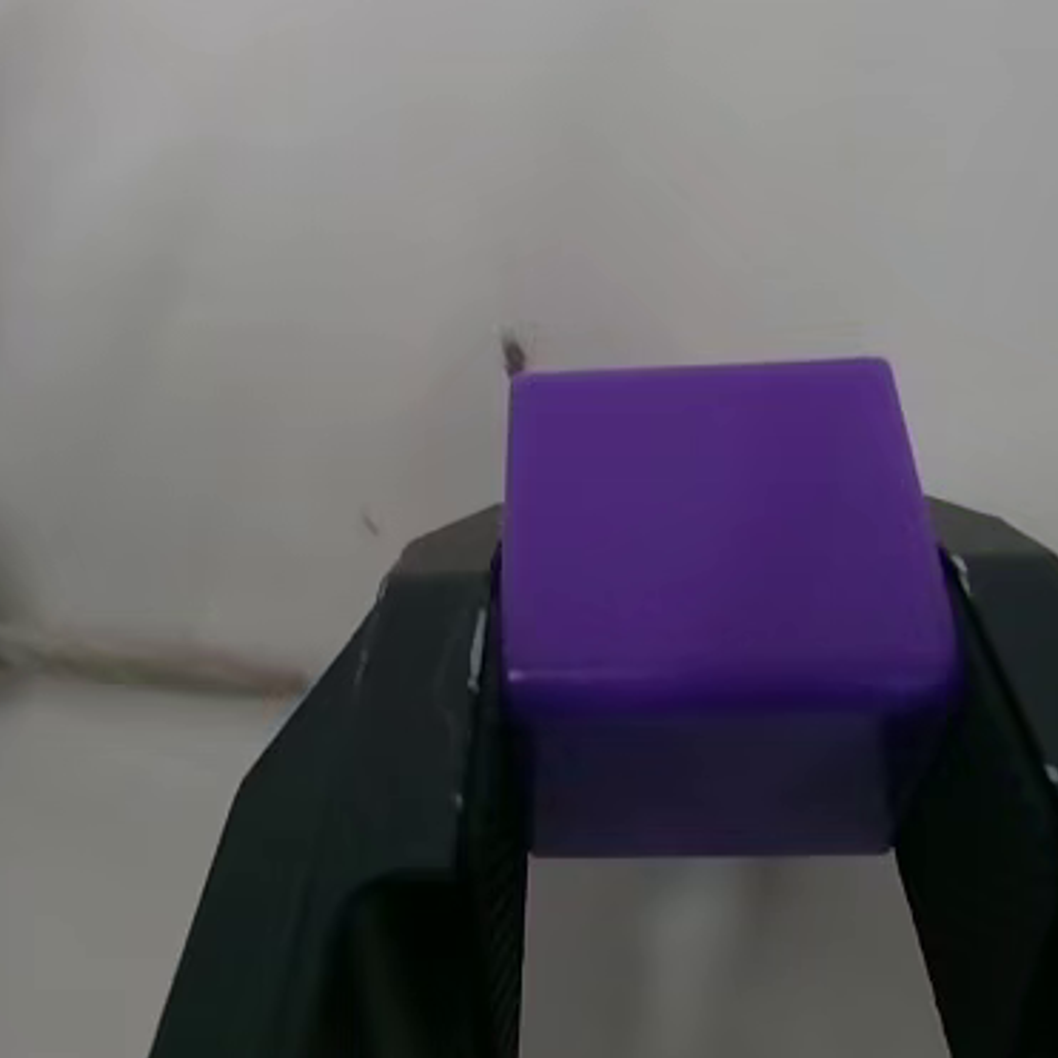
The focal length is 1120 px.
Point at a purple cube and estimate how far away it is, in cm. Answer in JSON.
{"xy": [722, 537], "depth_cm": 7.4}
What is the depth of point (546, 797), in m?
0.077
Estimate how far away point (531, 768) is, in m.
0.074
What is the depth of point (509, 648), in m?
0.070
